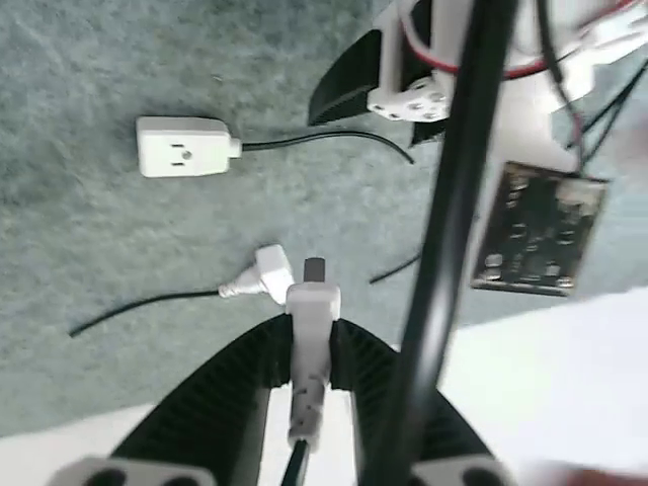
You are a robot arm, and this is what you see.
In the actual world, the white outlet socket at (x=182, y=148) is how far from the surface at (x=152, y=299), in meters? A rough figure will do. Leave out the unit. 0.18
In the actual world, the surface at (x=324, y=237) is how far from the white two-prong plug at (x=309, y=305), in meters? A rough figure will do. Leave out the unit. 0.26
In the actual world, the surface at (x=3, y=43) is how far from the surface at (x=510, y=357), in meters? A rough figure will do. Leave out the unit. 0.55
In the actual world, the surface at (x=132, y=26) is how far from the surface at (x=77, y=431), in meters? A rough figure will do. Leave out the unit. 0.40
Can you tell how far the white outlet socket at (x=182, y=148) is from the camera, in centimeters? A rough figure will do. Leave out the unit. 26
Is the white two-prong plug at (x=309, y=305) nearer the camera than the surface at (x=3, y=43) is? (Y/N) Y.
